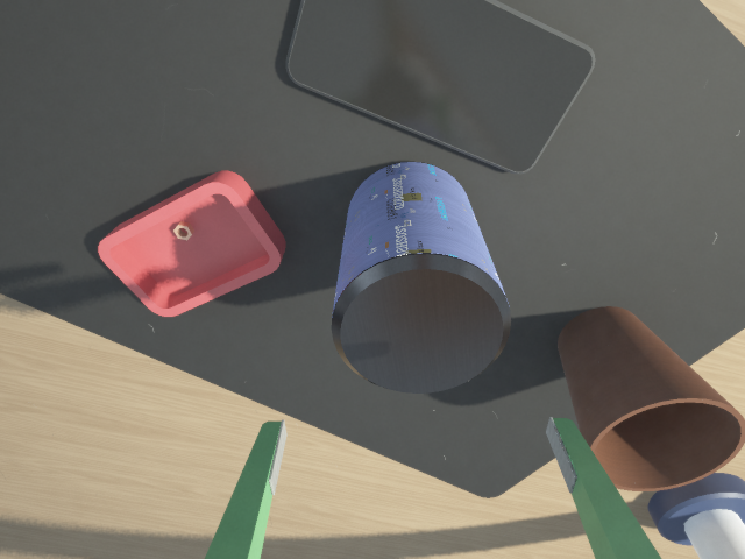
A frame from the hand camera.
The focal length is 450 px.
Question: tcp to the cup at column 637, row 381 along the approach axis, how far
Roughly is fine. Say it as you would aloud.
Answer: nine centimetres

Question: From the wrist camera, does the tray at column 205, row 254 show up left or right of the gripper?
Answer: left

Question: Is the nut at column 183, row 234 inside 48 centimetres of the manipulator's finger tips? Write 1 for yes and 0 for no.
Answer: 1

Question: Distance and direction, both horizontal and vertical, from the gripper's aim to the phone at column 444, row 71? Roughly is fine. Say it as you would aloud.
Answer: right two centimetres, up eight centimetres

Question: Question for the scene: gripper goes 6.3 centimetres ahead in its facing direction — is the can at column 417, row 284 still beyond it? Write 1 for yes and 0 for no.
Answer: 0

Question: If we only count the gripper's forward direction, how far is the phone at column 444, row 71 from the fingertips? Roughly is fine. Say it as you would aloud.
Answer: fifteen centimetres

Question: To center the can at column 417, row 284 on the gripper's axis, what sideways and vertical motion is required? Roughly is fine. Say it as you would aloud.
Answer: right zero centimetres, up two centimetres

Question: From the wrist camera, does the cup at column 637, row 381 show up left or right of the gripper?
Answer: right

